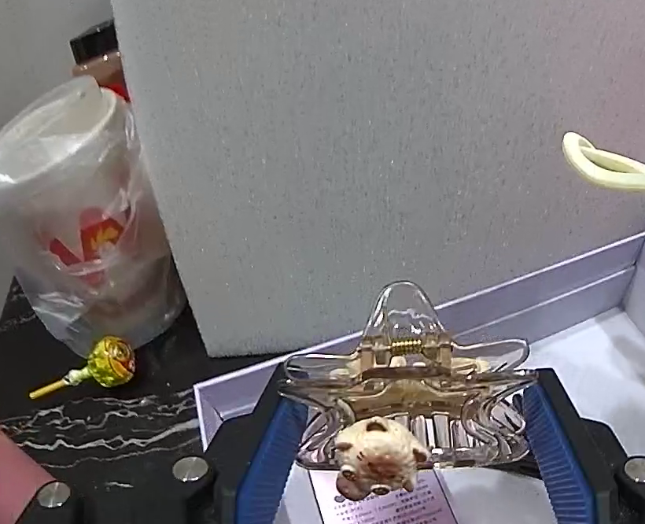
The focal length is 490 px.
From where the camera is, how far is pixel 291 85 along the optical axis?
0.177 m

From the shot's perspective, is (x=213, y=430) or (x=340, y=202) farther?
(x=340, y=202)

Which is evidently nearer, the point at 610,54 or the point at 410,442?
the point at 410,442

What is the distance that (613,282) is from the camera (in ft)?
0.696

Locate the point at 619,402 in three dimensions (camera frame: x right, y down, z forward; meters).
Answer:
(0.140, 0.070, 0.194)

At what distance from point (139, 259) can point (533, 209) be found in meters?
0.201

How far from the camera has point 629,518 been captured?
5.9 cm

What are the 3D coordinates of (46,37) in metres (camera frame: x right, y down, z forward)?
(-0.239, -0.180, 0.324)

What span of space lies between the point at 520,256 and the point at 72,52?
338 mm

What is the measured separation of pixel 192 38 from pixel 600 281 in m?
0.214

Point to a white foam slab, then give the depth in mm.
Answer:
(453, 57), 167 mm

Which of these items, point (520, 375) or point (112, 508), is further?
point (520, 375)

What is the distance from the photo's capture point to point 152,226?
239 millimetres

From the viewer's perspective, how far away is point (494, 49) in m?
0.164

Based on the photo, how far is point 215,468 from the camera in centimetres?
8.0

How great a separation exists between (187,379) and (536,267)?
7.62 inches

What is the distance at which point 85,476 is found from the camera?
0.217 metres

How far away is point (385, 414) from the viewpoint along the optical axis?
100 millimetres
